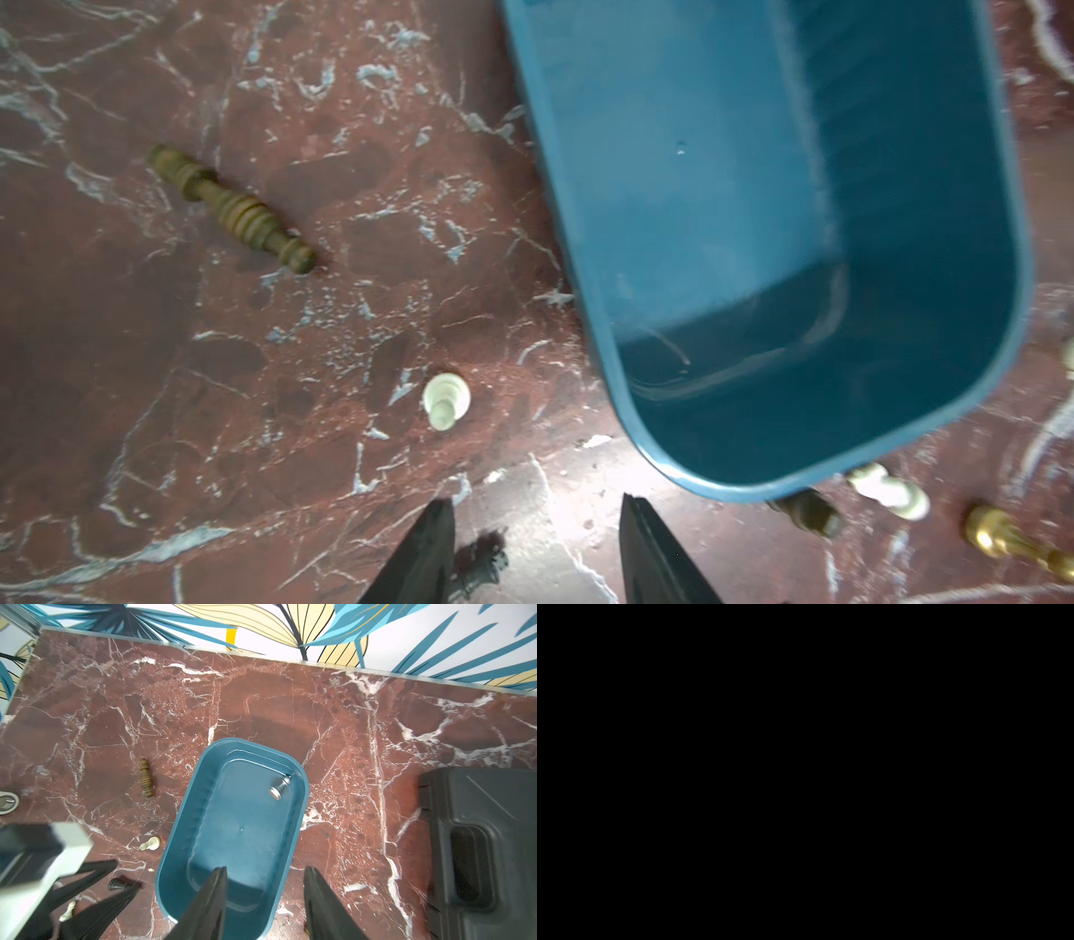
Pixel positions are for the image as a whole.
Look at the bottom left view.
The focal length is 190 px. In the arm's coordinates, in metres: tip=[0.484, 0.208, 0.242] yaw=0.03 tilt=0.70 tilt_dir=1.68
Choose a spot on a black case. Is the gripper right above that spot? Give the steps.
Black case: pixel (479, 852)
Spot straight below the gripper: (273, 836)
Offset right in the image ≈ 0.264 m
Offset up in the image ≈ -0.011 m
Image right, in the arm's axes = (cos(yaw), sin(yaw)) = (cos(0.03), sin(0.03)) = (1.000, 0.030)
Image up, in the arm's axes = (-sin(yaw), cos(yaw)) = (-0.030, 1.000)
Move = offset right · image right + offset up · image up = 0.264 · (1.000, 0.030) + (-0.011) · (-0.030, 1.000) = (0.264, -0.003) m
Goal = tip + move = (0.484, 0.208) + (0.264, -0.003) = (0.748, 0.205) m
Length of the move = √(0.264² + (-0.003)²) = 0.264 m
Lined up (within 0.02 m)? 0.264 ≥ 0.02, so no
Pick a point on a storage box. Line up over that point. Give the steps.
Storage box: pixel (180, 836)
Spot straight below the gripper: (273, 836)
Offset right in the image ≈ -0.140 m
Offset up in the image ≈ 0.000 m
Image right, in the arm's axes = (cos(yaw), sin(yaw)) = (cos(0.03), sin(0.03)) = (1.000, 0.030)
Image up, in the arm's axes = (-sin(yaw), cos(yaw)) = (-0.030, 1.000)
Move = offset right · image right + offset up · image up = -0.140 · (1.000, 0.030) + 0.000 · (-0.030, 1.000) = (-0.140, -0.004) m
Goal = tip + move = (0.484, 0.208) + (-0.140, -0.004) = (0.344, 0.204) m
Length of the move = √((-0.140)² + (-0.004)²) = 0.140 m
Lined up before moving (within 0.02 m)? 0.140 ≥ 0.02, so no
